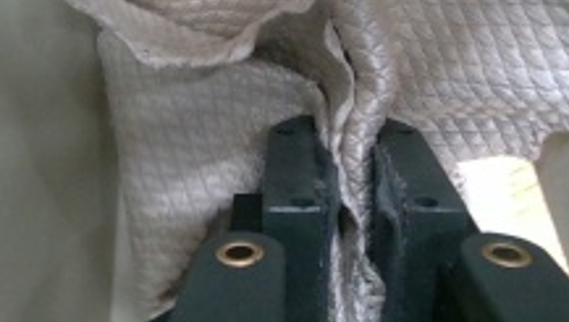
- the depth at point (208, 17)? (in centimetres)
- Its depth is about 10.2 cm.
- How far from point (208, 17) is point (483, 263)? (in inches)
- Around 2.5 in, point to point.
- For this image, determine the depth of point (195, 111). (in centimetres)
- Maybe 10.6 cm.
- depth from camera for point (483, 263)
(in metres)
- 0.070 m, roughly.
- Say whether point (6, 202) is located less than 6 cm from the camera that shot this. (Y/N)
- N.
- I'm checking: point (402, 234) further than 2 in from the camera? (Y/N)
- Y.
